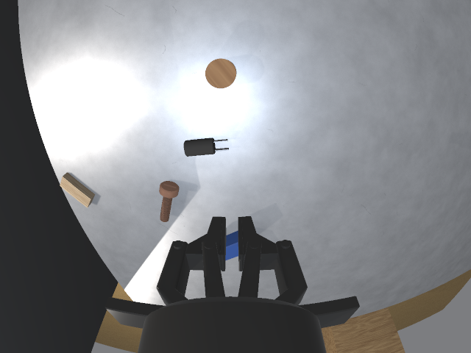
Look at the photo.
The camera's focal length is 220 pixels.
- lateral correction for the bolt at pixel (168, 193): left
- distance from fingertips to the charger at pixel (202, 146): 18 cm
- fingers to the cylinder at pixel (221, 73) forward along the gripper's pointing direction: 17 cm
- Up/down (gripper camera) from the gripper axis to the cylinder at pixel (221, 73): up
